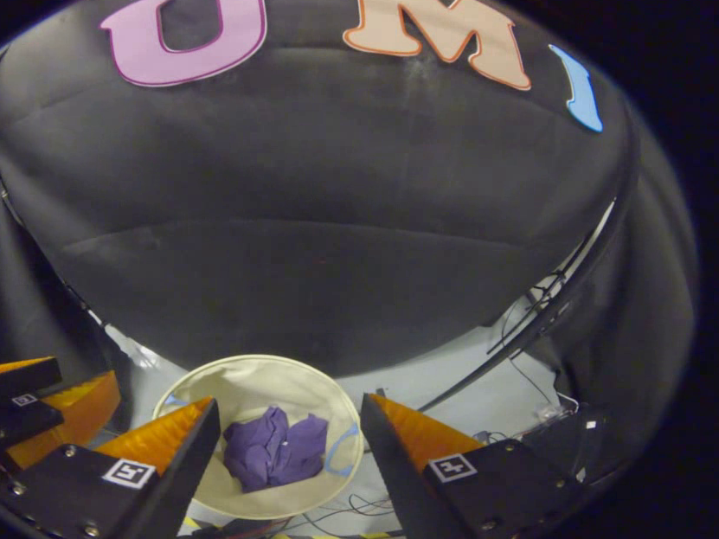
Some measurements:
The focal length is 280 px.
<question>Judging by depth only, is point (167, 349) nearer to the viewer than point (361, 247)?</question>
<answer>No.</answer>
<question>depth check: point (184, 206) vs point (374, 236), which is farther</question>
<answer>point (374, 236)</answer>
<question>how far is it point (54, 324) to point (330, 250)
Give it in cm. Just the number.</question>
<answer>68.9</answer>
<question>Tell which is farther away: point (478, 297) or point (330, 250).</question>
<answer>point (478, 297)</answer>
